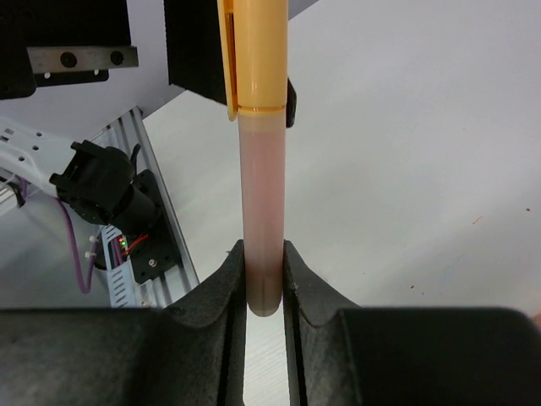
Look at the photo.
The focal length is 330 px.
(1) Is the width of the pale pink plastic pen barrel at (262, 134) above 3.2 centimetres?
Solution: no
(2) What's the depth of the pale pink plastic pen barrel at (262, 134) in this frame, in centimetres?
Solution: 9.3 centimetres
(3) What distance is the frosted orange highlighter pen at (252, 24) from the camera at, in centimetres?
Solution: 8.1 centimetres
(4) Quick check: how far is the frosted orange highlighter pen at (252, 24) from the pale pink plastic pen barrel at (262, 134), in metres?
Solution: 0.028 metres
